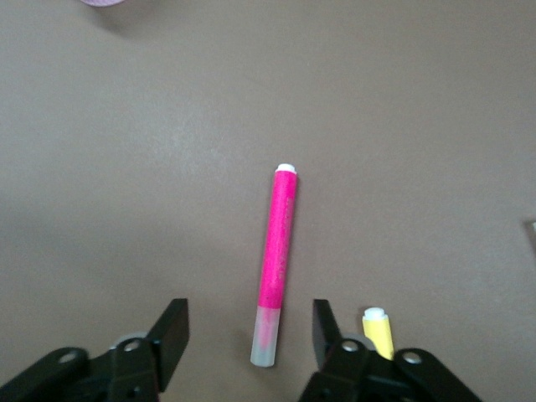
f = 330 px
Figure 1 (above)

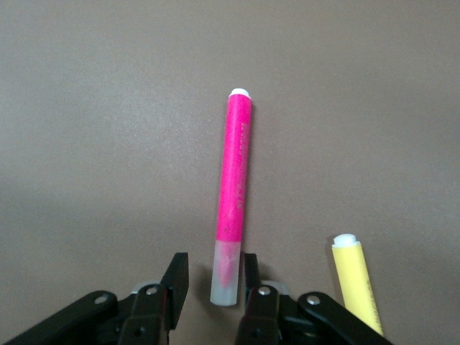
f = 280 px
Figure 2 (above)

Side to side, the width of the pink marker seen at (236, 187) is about 1.6 cm.
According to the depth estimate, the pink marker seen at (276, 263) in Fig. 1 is 21.3 cm from the camera.
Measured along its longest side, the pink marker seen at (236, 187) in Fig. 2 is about 13.1 cm.
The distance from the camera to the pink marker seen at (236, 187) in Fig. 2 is 16.7 cm.
